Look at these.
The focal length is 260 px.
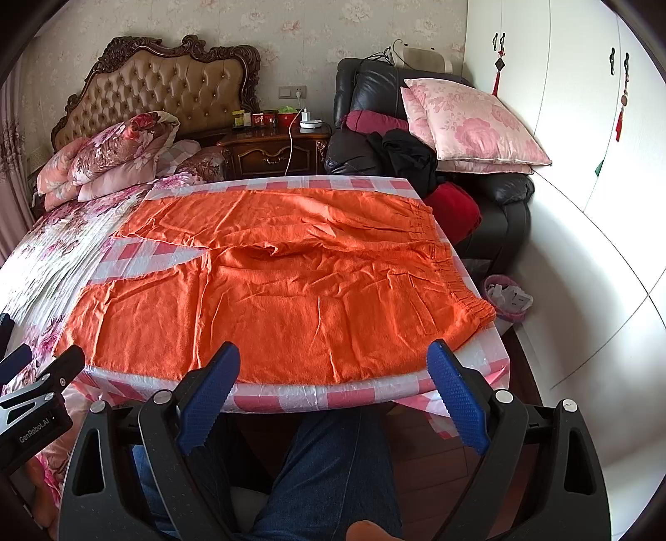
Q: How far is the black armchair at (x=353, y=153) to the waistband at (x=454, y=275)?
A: 65.0 centimeters.
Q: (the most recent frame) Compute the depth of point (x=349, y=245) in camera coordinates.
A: 42.7 centimeters.
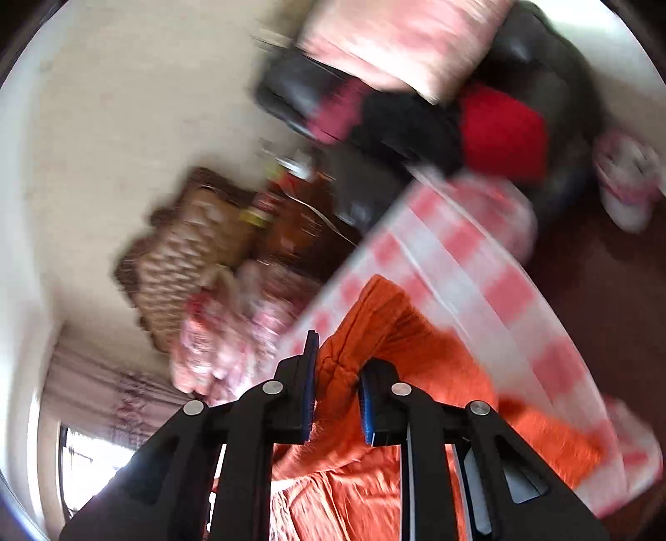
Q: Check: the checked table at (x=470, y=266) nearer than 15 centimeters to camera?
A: No.
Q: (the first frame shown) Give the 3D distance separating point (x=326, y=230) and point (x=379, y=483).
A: 42.2 centimeters.
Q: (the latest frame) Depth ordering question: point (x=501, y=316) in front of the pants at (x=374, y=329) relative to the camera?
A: No.
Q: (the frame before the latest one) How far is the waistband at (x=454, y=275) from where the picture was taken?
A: 41.2 centimeters.
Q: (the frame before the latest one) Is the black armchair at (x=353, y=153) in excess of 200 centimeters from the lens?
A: No.
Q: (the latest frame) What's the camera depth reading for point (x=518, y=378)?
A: 21.1 centimeters.
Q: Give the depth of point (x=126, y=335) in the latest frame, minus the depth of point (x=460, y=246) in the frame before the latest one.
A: 115.9 centimeters.
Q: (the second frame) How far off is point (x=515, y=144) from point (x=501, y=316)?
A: 35.8 centimeters.
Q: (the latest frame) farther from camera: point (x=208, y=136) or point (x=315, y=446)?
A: Point (x=208, y=136).
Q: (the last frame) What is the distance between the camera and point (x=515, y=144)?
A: 35.9 centimeters.
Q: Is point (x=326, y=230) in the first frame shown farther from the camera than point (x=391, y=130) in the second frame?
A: No.
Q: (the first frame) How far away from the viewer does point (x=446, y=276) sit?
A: 40.6 centimeters.
